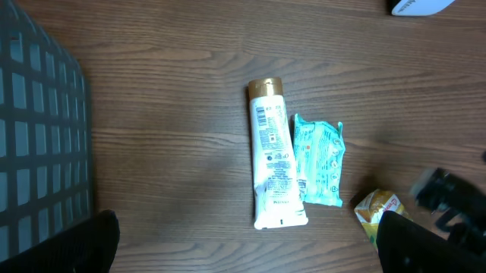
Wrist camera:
**If I'm looking through this camera, how far away is the barcode label at (260, 110)?**
0.332 meters

**Give the along-axis distance from the fingertip plane to the white tube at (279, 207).**
0.192 meters

**Is the barcode label at (260, 110) left or right of the gripper, and by how much?**
Right 0.023 meters

